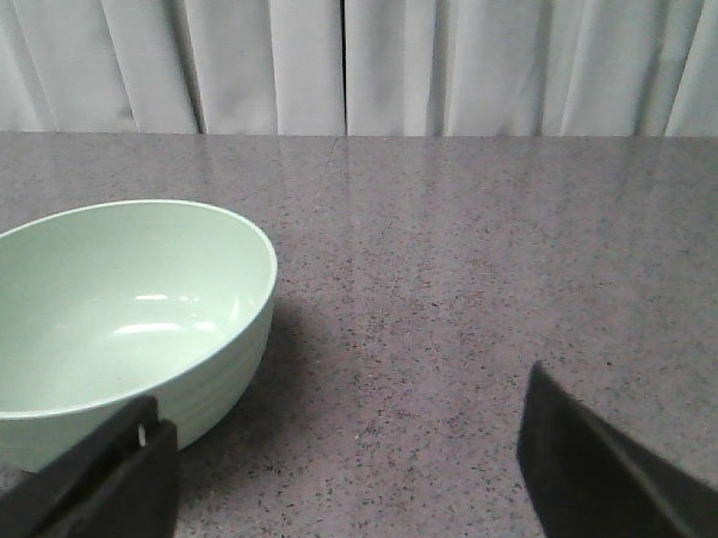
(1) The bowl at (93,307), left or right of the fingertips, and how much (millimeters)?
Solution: left 172 millimeters
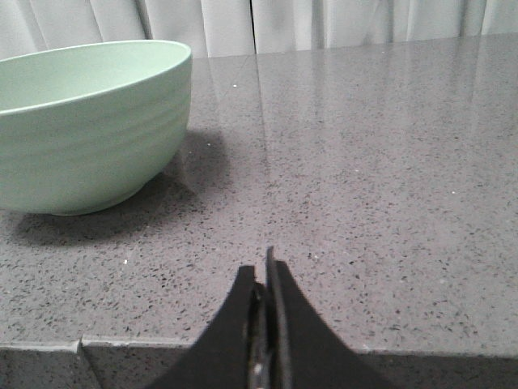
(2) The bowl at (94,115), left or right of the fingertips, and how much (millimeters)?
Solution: left 93 millimeters
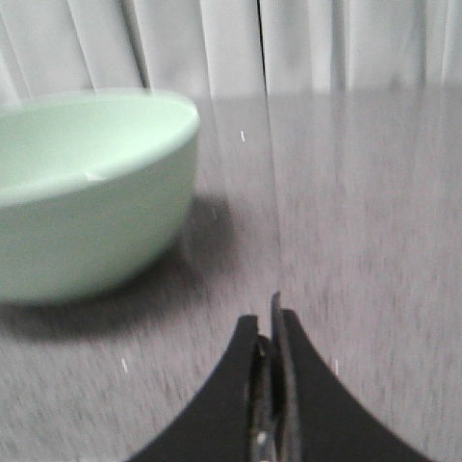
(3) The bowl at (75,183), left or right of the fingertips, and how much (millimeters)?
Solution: left 94 millimeters
